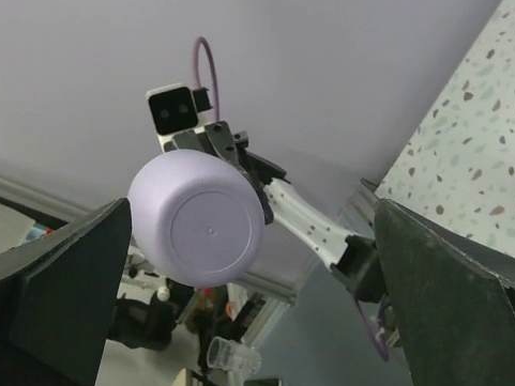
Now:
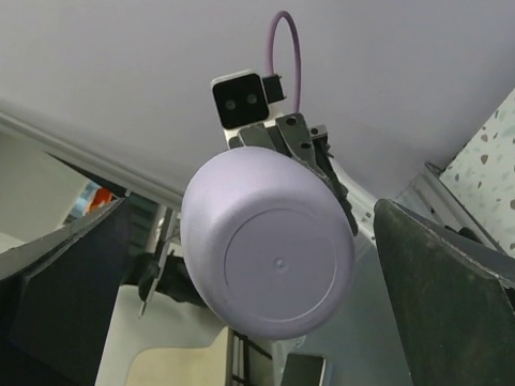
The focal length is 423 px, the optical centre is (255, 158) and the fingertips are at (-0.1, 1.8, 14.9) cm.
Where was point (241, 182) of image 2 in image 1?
[180, 172]
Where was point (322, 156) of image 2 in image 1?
[243, 157]
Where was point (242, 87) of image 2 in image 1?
[174, 98]
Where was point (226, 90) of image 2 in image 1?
[160, 101]
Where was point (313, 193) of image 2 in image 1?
[234, 180]
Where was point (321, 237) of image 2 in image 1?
[240, 212]
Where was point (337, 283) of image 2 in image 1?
[252, 243]
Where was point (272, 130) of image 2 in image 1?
[201, 136]
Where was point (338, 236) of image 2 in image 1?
[252, 210]
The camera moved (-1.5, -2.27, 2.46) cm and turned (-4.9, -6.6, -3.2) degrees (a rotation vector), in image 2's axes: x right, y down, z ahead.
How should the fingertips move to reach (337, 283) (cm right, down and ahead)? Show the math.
In image 1: (252, 243)
Lens distortion: small
Corrected for the turn = (252, 243) rotated by (4.9, 6.6, 3.2) degrees = (297, 207)
Disparity in y = 207 − 283 = -76 px
Pixels from centre = 207 − 158 = 49 px
Depth = (focal length × move down − pixels from centre × move ahead) / disparity = (423 × (-2.27) − 49 × 2.46) / (-76) = (-960.21 − 120.54) / (-76) = -1080.75 / (-76) = 14.2 cm
Right of the camera = (x − centre x) × depth / focal length = (337 − 255) × 14.2 / 423 = 2.8 cm
Down from the camera = (y − centre y) × depth / focal length = (283 − 158) × 14.2 / 423 = 4.2 cm
Offset = (right, down, depth) − fingertips = (2.8, 4.2, 14.2) − (-0.1, 1.8, 14.9) = (2.9, 2.4, -0.7) cm
If I closed now, would that point be between the fingertips? maybe
